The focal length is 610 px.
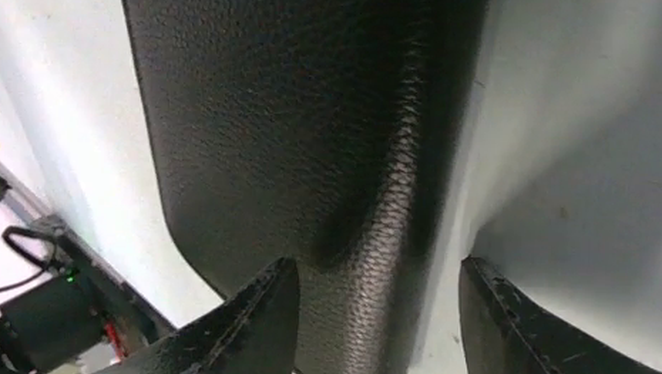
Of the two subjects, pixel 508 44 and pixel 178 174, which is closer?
pixel 508 44

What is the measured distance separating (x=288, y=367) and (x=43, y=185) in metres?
0.430

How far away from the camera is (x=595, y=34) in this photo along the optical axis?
0.323 feet

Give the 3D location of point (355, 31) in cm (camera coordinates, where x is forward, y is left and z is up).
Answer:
(11.5, -0.5, 2.9)

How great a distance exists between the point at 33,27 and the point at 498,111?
300 millimetres

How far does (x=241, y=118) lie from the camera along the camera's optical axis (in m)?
0.158

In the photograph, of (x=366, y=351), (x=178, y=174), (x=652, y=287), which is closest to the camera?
(x=652, y=287)

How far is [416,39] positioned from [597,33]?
0.100ft

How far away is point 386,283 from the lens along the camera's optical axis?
14.5 centimetres

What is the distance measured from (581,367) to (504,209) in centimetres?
5.7

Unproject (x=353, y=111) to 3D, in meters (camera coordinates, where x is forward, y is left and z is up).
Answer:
(0.125, -0.005, 0.015)

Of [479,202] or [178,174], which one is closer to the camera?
[479,202]

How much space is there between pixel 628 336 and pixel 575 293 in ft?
0.043

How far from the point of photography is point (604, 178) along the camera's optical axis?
0.108 meters

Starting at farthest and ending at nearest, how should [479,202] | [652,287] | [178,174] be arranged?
[178,174], [479,202], [652,287]

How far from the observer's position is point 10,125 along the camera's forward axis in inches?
19.52

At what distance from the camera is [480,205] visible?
0.447 feet

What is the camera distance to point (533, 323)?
96 millimetres

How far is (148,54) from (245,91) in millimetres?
47

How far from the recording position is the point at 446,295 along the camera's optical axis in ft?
0.525

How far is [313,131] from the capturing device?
13.7 cm

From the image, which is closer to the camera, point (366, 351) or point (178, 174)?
point (366, 351)

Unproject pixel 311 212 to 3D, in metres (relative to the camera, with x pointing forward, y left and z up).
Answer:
(0.151, 0.004, -0.006)
